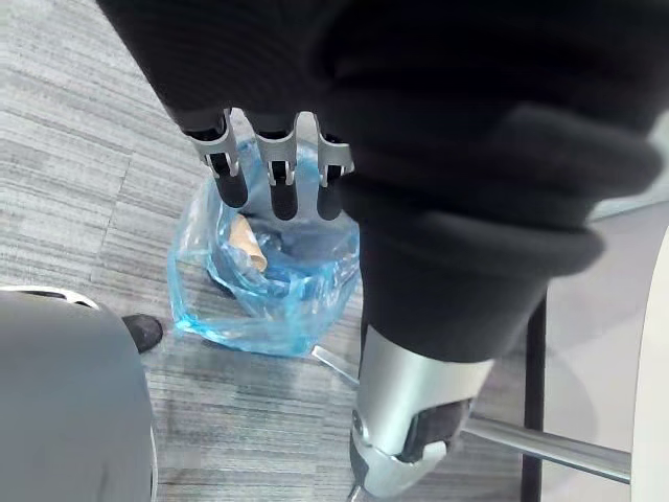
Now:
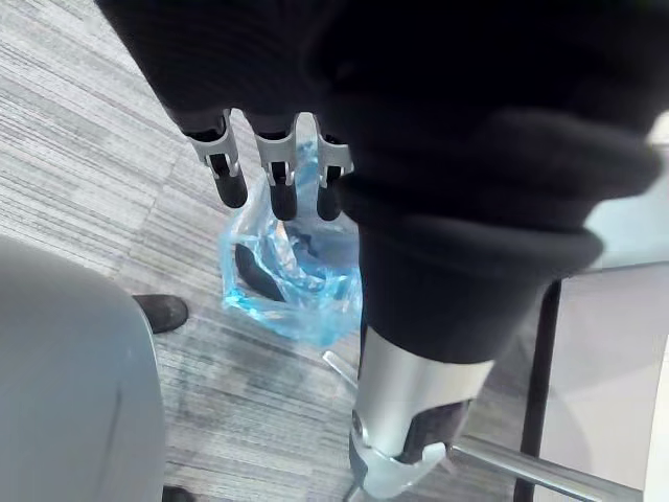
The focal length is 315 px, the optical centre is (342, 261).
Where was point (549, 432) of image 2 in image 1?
[550, 392]
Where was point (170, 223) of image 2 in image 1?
[130, 241]
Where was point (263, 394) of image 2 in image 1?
[256, 400]
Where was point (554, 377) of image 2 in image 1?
[550, 337]
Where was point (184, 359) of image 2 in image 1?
[167, 378]
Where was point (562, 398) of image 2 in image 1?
[561, 354]
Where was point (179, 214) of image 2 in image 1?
[137, 231]
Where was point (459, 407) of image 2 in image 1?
on the gripper
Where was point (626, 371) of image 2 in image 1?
[620, 324]
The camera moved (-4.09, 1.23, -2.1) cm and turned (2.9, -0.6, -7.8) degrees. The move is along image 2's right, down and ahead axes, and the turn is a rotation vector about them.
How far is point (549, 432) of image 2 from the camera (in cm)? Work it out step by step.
Same point in image 1: (550, 392)
Lens distortion: small
Without the rotation = (550, 392) rotated by (-2.9, 0.6, 7.8) degrees = (539, 440)
Parallax in x = 539 - 549 = -10 px
Pixels from centre = 539 - 342 = 197 px
Depth = (focal length · move right - pixels from centre · move ahead) / parallax = (315 · (-4.09) - 197 · (-2.1)) / (-10) = (-1288.35 - (-413.7)) / (-10) = -874.65 / (-10) = 87.5 cm
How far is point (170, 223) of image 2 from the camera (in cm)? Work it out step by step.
Same point in image 1: (130, 241)
Lens distortion: small
Without the rotation = (130, 241) rotated by (-2.9, 0.6, 7.8) degrees = (139, 229)
Parallax in x = 139 - 170 = -31 px
Pixels from centre = 139 - 342 = -203 px
Depth = (focal length · move right - pixels from centre · move ahead) / parallax = (315 · (-4.09) - (-203) · (-2.1)) / (-31) = (-1288.35 - 426.3) / (-31) = -1714.65 / (-31) = 55.3 cm
